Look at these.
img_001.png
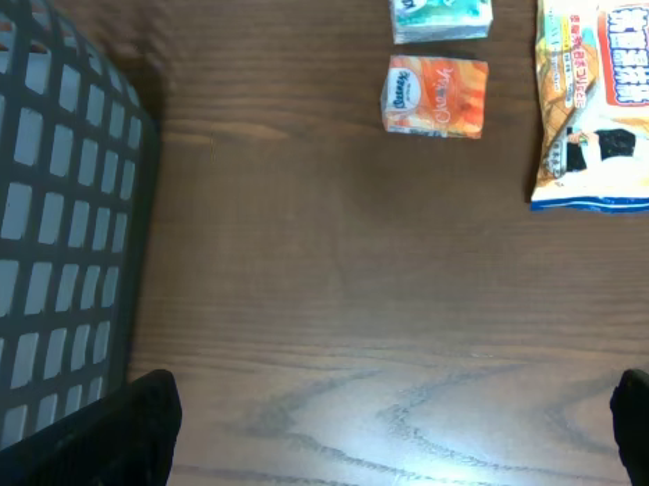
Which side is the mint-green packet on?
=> right
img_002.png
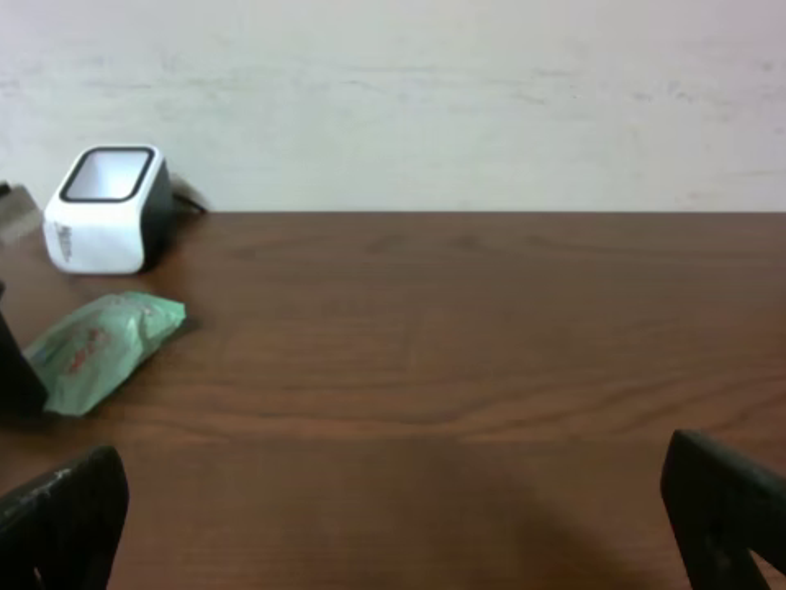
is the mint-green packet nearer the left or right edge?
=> left
